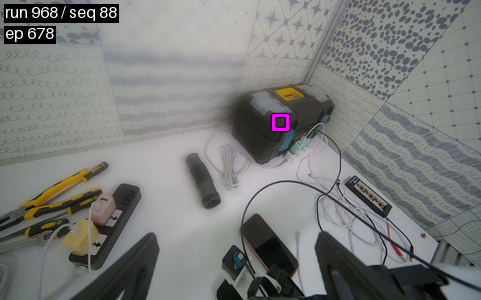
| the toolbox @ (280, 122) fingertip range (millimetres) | 448 |
